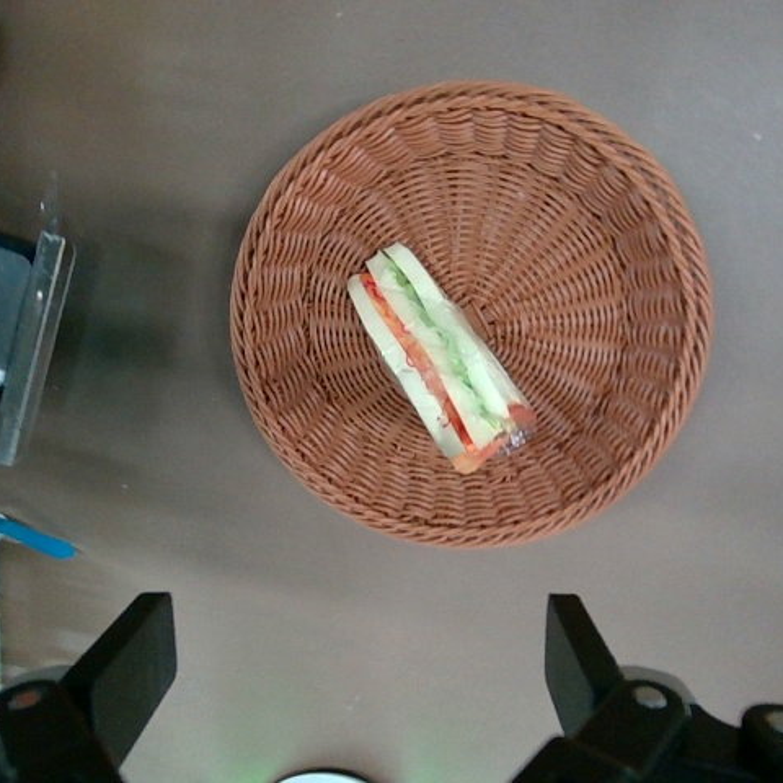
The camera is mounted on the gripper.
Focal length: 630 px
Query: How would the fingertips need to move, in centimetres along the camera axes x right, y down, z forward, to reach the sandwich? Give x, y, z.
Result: (4.5, -4.6, 17.1)
